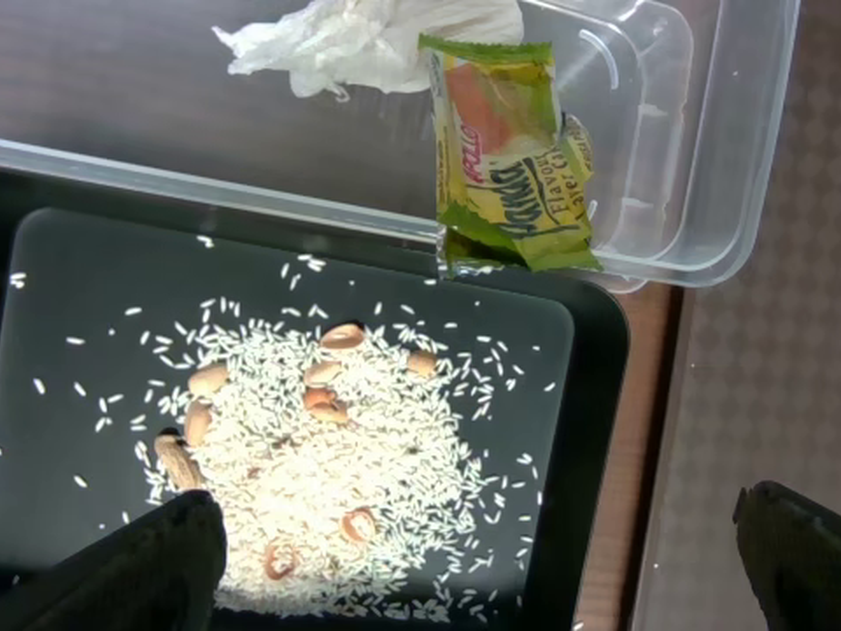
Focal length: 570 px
Question: Work out how far the gripper fingertips are from the black tray seen at [104, 246]. I need it in cm.
Answer: The distance separating the black tray seen at [104, 246] from the fingertips is 22.2 centimeters.

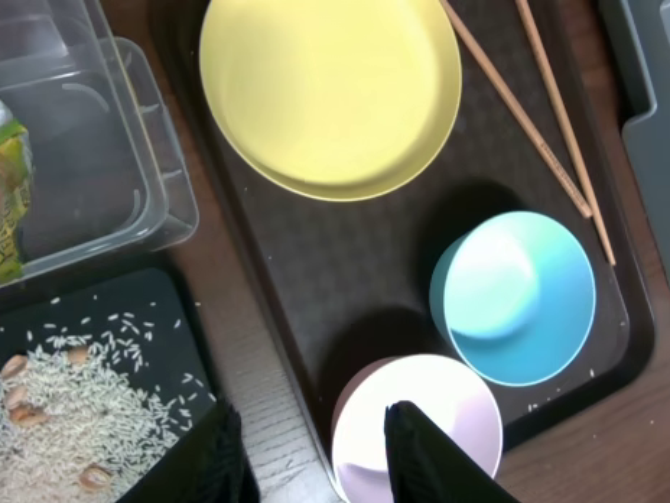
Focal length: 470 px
Question: Work out how far the gripper fingertips are from the black tray seen at [338, 258]. I need it in cm.
Answer: The distance separating the black tray seen at [338, 258] from the fingertips is 25.0 centimeters.

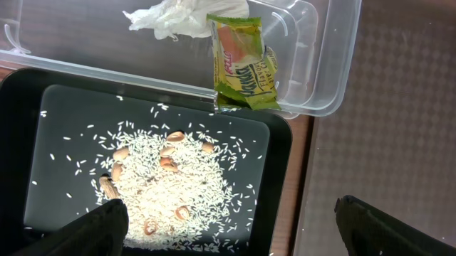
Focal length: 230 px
Question: Work out how far the gripper fingertips are from the shallow black rectangular plastic tray seen at [26, 84]. I need it in cm.
Answer: The distance separating the shallow black rectangular plastic tray seen at [26, 84] from the fingertips is 23.0 centimeters.

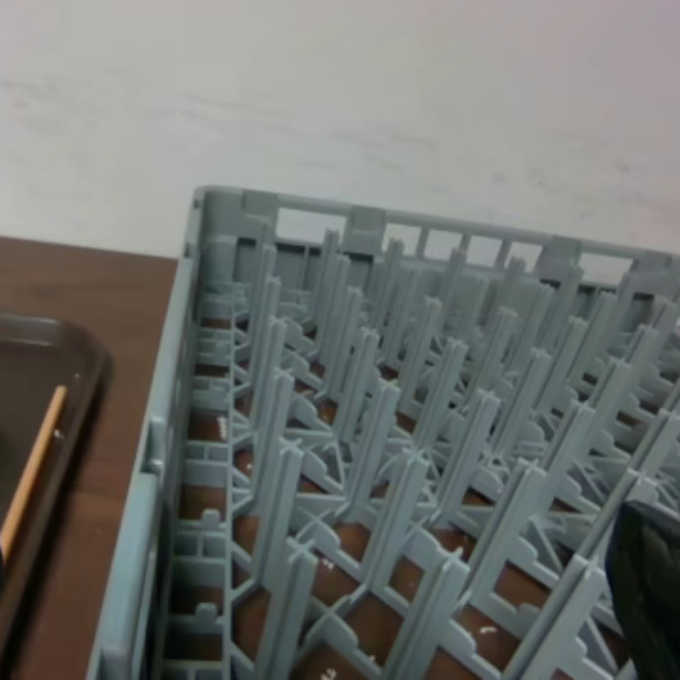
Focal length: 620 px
Question: Work out how far the gripper fingertips are from the dark-brown serving tray seen at [29, 352]. I need it in cm.
Answer: The distance separating the dark-brown serving tray seen at [29, 352] from the fingertips is 38.1 centimeters.

